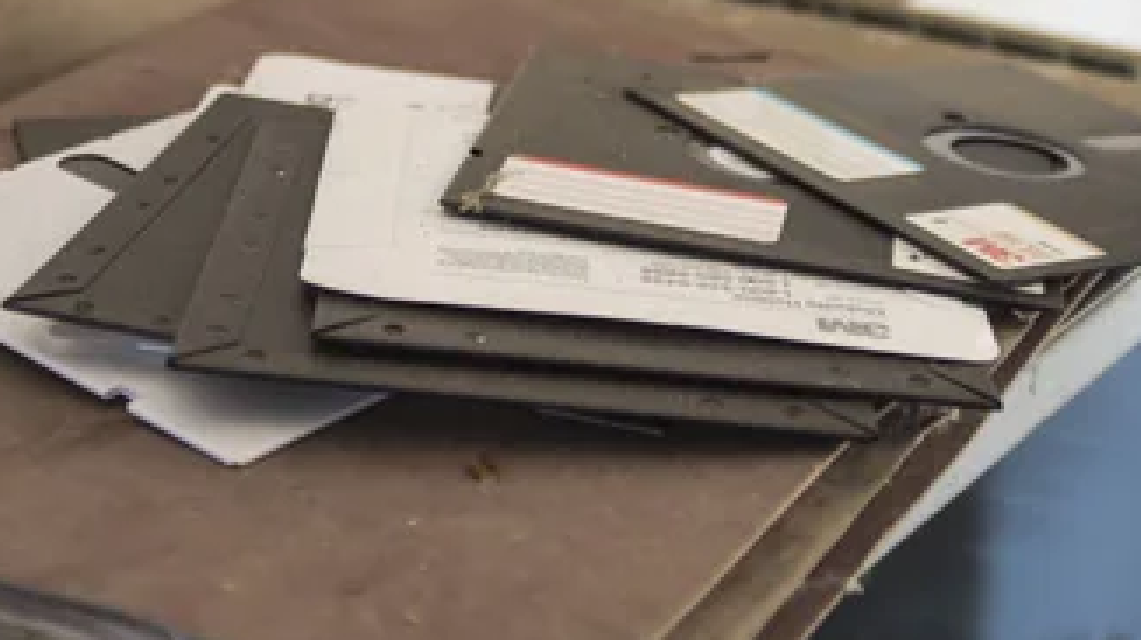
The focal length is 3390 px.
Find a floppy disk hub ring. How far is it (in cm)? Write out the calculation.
Pixel: (1006, 155)
Edge pixels: (925, 141), (1086, 169)
Apparent size = √((1086 - 925)² + (169 - 141)²) = 163 px
Physical size ≈ 3.9 cm
Depth = focal length × physical size / apparent size = 3390 × 3.9 / 163 = 81.1 cm
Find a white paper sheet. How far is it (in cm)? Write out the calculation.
Pixel: (575, 271)
Edge pixels: (316, 194), (995, 354)
Apparent size = √((995 - 316)² + (354 - 194)²) = 698 px
Physical size ≈ 14.7 cm
Depth = focal length × physical size / apparent size = 3390 × 14.7 / 698 = 71.4 cm
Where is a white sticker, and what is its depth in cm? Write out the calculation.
Pixel: (642, 201)
Edge pixels: (495, 176), (782, 222)
Apparent size = √((782 - 495)² + (222 - 176)²) = 291 px
Physical size ≈ 6.4 cm
Depth = focal length × physical size / apparent size = 3390 × 6.4 / 291 = 74.6 cm
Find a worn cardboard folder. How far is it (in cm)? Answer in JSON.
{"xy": [169, 529], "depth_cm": 65.3}
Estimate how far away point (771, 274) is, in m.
0.725
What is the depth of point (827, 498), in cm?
67.7
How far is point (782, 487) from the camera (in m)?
0.669
